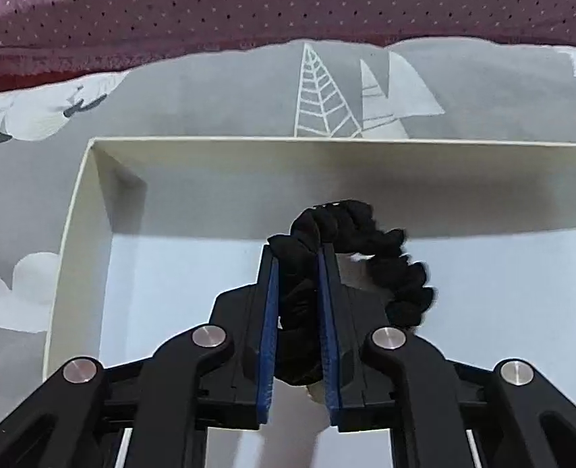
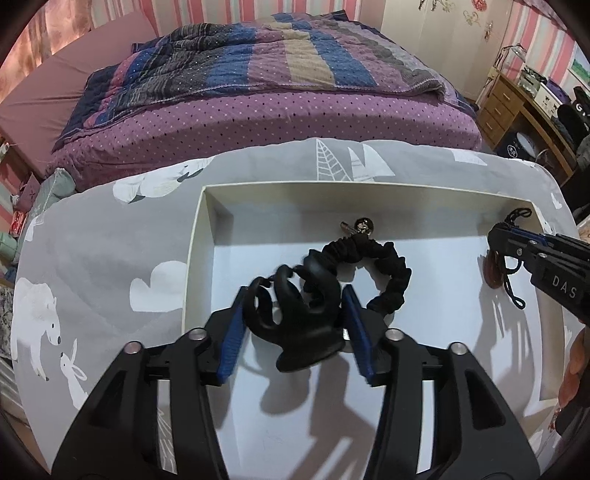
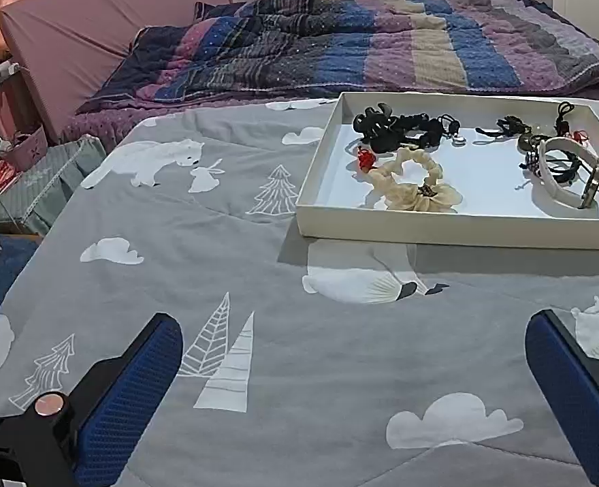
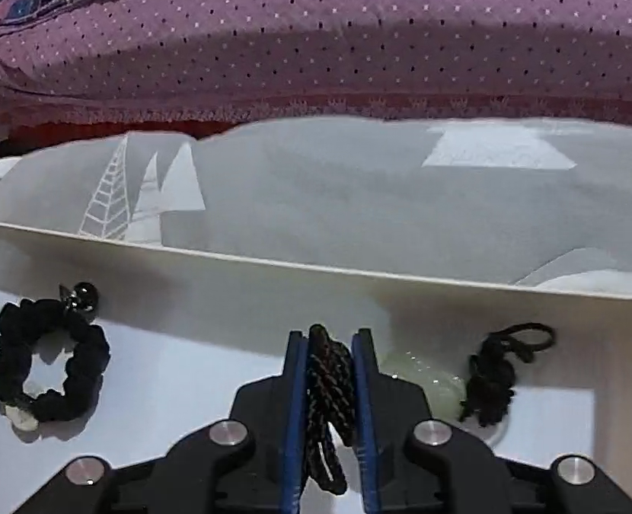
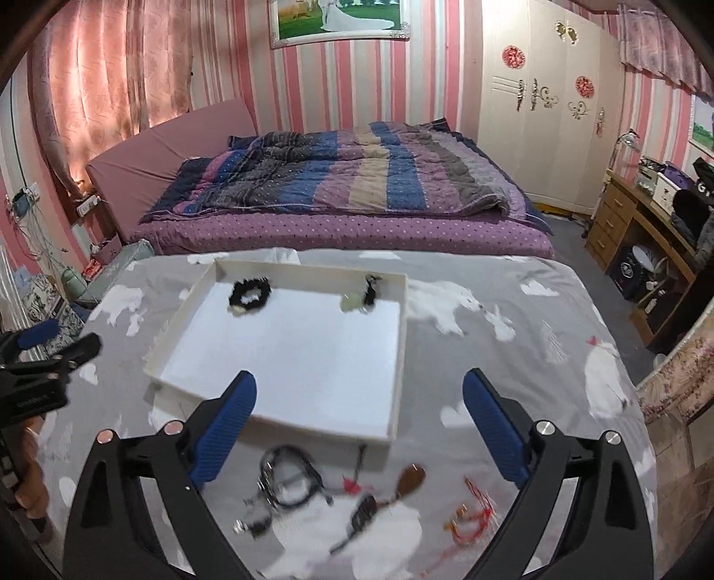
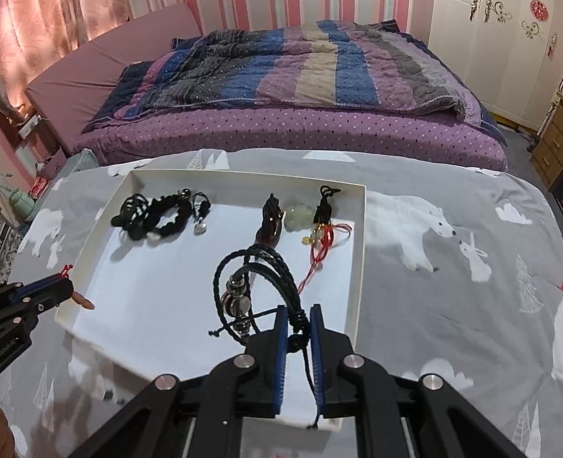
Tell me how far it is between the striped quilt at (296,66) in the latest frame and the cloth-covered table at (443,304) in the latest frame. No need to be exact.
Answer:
Around 1238 mm
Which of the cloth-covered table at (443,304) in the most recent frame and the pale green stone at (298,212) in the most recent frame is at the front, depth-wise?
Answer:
The cloth-covered table
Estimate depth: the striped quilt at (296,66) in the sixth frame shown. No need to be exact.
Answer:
Around 1085 mm
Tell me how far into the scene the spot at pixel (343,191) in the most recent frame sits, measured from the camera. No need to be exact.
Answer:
Around 273 mm
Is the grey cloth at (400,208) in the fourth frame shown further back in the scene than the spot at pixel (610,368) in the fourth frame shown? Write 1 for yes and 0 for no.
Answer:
1
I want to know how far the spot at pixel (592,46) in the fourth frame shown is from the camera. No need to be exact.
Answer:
Around 636 mm
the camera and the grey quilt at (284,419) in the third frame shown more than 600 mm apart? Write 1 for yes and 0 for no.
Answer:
0
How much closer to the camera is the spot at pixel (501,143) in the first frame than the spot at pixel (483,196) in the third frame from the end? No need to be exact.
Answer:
53 mm
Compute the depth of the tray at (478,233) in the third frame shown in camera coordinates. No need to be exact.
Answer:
Around 313 mm
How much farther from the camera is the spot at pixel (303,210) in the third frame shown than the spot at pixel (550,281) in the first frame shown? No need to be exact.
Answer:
189 mm
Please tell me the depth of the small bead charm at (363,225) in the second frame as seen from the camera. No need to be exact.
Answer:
Around 145 mm
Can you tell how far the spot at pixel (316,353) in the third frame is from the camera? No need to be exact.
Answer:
Around 276 mm
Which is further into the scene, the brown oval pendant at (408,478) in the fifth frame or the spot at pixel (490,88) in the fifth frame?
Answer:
The spot at pixel (490,88) in the fifth frame
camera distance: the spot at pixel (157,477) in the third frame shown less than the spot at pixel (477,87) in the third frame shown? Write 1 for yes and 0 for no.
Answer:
1
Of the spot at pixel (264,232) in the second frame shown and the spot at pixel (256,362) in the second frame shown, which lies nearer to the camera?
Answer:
The spot at pixel (256,362) in the second frame shown
